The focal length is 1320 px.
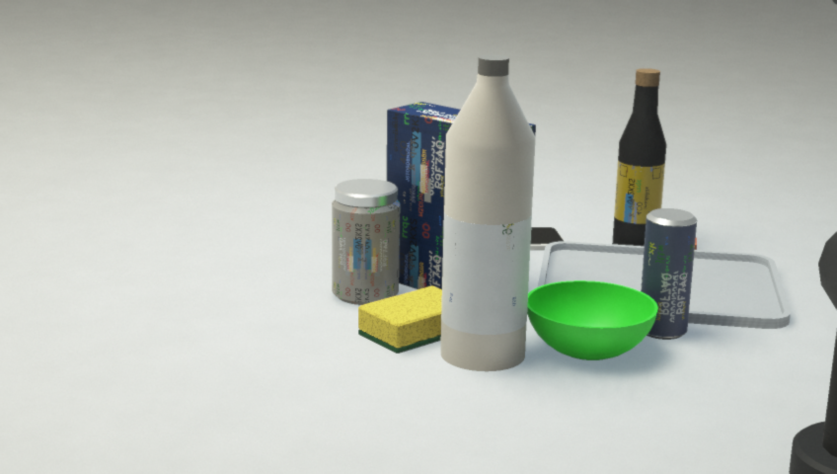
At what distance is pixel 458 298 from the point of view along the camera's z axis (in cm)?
131.9

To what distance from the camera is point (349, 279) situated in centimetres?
149.0

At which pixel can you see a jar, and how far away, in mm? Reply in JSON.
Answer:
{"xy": [365, 241], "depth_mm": 1472}

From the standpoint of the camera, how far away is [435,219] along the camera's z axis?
1.509 metres

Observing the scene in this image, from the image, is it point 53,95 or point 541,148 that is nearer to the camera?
point 541,148

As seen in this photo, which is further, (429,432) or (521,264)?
(521,264)

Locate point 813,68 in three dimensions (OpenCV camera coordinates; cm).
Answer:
(87.7, -37.3, 293.3)

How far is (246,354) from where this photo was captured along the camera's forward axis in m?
1.364

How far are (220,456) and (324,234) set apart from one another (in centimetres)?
62.7

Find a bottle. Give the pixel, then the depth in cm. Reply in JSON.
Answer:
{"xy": [640, 163], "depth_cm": 165.8}

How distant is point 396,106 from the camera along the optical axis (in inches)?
98.03

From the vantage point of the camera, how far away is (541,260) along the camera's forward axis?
166.3cm

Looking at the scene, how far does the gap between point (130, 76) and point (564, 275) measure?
139.4 cm

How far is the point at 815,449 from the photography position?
3.634 ft

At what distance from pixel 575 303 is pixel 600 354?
11.3cm

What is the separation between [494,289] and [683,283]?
22.7 cm

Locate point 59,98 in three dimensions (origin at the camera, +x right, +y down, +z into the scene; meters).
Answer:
(-0.678, -0.262, 2.499)

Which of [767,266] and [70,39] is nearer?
[767,266]

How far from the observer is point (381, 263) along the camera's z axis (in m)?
1.485
